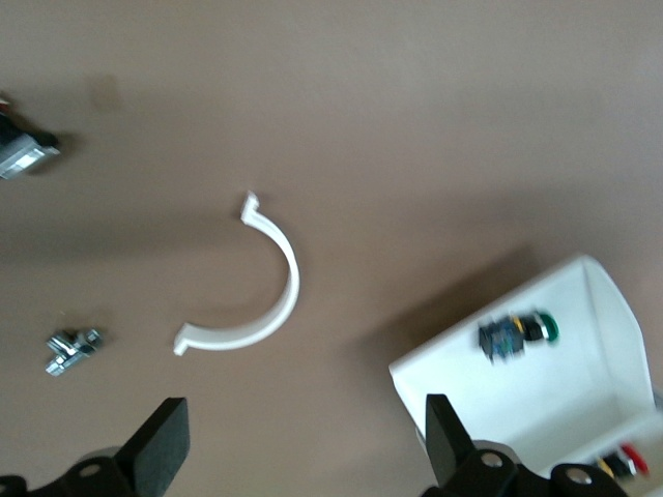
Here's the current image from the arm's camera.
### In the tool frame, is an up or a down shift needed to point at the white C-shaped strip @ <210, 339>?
down

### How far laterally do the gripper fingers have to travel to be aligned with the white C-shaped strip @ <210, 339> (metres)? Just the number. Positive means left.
+0.128

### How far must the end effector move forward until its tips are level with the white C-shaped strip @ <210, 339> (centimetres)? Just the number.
27.7

